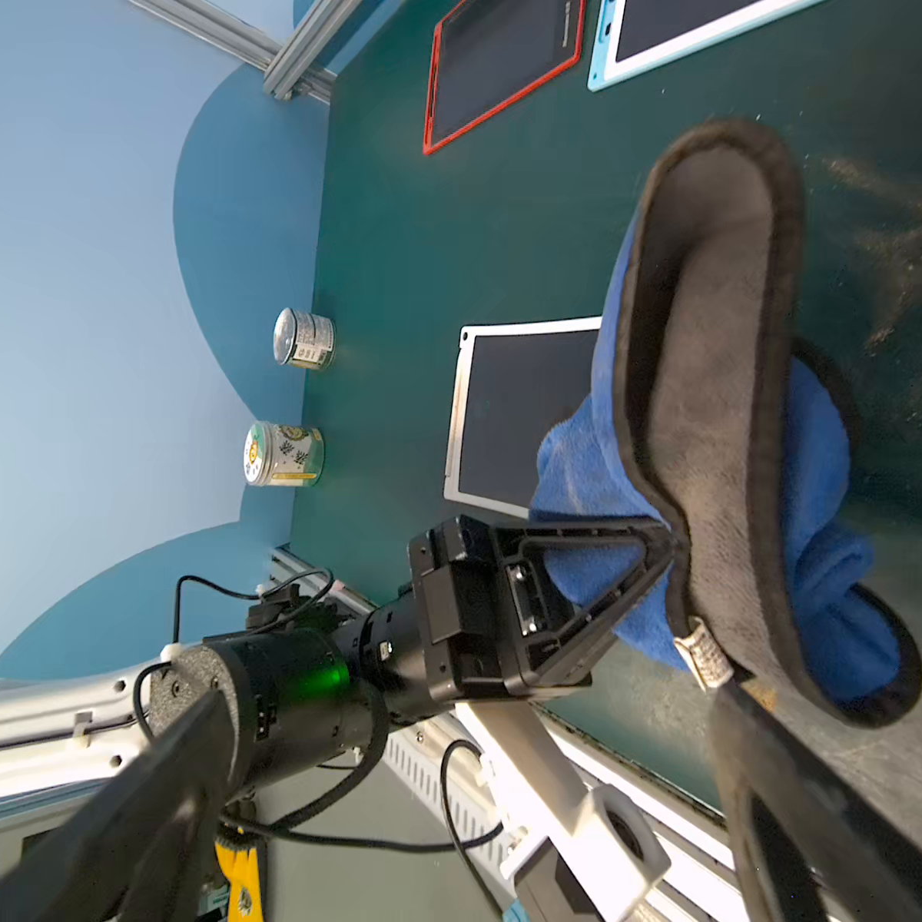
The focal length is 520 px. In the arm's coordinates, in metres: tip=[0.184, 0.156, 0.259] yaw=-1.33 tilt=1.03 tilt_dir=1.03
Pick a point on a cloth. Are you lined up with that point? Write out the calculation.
Cloth: at (850, 645)
Where the gripper would land if it went straight down: (750, 643)
Offset right in the picture ≈ 0.019 m
Offset up in the picture ≈ -0.002 m
Picture right, in the arm's axes = (cos(yaw), sin(yaw)) = (cos(-1.33), sin(-1.33)) = (0.238, -0.971)
Picture up, in the arm's axes = (-sin(yaw), cos(yaw)) = (0.971, 0.238)
Move = offset right × picture right + offset up × picture up = 0.019 × (0.238, -0.971) + (-0.002) × (0.971, 0.238) = (0.003, -0.019) m
Goal = tip + move = (0.184, 0.156) + (0.003, -0.019) = (0.187, 0.137) m
Length of the move = √(0.003² + (-0.019)²) = 0.019 m
Lined up (within 0.02 m)? 0.019 < 0.02, so yes
